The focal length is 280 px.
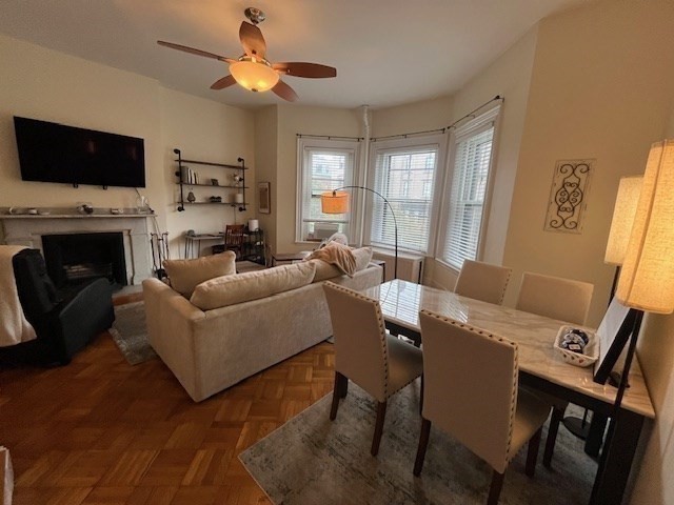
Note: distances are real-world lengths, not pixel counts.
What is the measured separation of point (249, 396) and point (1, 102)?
4.10m

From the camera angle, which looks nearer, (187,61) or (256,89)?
(256,89)

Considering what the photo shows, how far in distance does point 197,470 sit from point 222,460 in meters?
0.12

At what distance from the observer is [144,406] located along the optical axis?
1809 mm

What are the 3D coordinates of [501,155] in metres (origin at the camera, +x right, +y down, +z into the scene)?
(1.65, -0.98, 2.80)

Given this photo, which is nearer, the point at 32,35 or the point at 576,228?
the point at 576,228

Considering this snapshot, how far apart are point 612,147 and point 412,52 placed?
1.96 meters

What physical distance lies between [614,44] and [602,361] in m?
2.34

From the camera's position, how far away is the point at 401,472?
4.69 feet

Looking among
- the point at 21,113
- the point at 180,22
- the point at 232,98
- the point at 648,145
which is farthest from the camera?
the point at 232,98

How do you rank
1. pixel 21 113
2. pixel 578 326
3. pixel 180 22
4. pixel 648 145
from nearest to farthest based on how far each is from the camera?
pixel 578 326
pixel 648 145
pixel 180 22
pixel 21 113

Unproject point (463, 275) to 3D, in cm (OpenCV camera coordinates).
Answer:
(102, 18, 224)

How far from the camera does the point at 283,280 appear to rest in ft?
6.84

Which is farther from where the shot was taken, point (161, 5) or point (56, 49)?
point (56, 49)

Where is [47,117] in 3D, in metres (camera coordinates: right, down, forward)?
(-3.36, -1.57, 3.24)

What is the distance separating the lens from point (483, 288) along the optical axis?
83.9 inches

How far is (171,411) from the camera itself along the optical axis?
70.0 inches

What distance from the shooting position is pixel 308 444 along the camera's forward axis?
1581 millimetres

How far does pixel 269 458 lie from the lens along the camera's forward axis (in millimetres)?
1492

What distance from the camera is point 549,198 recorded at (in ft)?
7.79

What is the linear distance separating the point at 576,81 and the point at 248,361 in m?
3.28

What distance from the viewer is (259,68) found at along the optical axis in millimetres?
2012

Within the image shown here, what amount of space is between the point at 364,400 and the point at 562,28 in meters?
3.22
